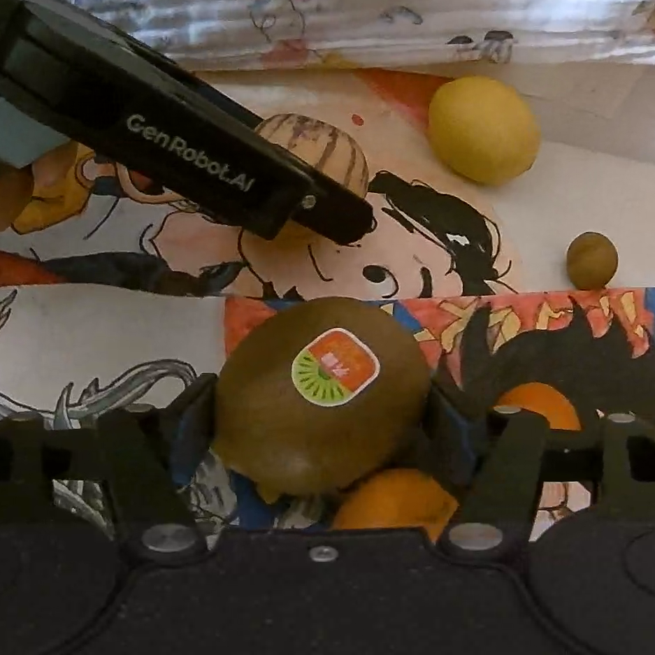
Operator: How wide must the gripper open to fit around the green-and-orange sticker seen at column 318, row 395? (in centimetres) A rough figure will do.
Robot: 2 centimetres, roughly.
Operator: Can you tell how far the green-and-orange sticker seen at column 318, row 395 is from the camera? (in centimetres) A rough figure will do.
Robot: It's roughly 11 centimetres from the lens.
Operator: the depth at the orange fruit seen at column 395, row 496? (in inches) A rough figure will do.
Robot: I'd say 5 inches.
